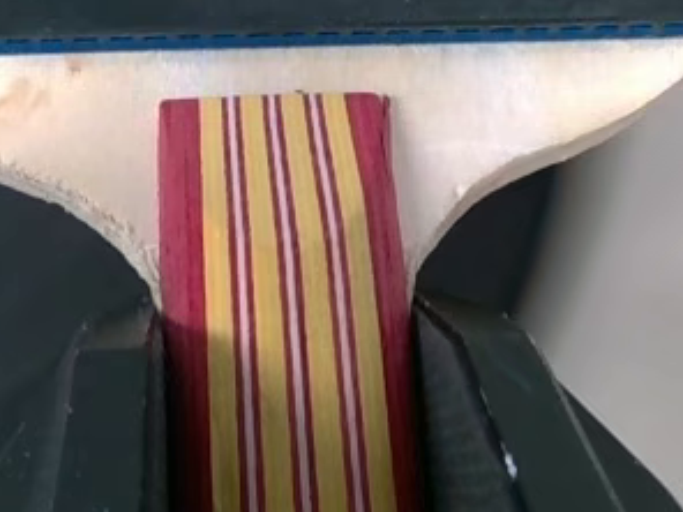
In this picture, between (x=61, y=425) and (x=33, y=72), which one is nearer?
(x=61, y=425)

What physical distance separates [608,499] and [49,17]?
0.079 m

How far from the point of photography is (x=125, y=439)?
0.065m

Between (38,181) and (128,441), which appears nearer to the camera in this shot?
(128,441)

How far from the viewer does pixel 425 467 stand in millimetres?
83

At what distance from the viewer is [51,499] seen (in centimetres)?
6.1

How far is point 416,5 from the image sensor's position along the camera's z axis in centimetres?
11.1

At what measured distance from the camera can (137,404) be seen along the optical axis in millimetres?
68

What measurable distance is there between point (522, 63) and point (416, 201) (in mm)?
23

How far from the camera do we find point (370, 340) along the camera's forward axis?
3.32 inches

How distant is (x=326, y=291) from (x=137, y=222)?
24 mm

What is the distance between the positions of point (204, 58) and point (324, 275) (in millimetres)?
34

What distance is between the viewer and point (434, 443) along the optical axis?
8.0cm

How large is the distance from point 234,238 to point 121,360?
2.0 centimetres

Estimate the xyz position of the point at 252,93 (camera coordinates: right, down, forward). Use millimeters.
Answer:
(-10, -19, 104)

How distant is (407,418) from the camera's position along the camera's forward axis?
0.083 m

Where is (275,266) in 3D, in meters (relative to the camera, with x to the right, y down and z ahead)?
(-0.006, 0.001, 0.086)

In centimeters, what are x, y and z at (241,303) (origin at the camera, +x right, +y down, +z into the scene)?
(-0.9, 0.4, 8.4)

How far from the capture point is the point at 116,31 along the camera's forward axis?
0.345 feet

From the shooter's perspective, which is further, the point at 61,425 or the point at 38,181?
the point at 38,181

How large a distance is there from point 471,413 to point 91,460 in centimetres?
2.9
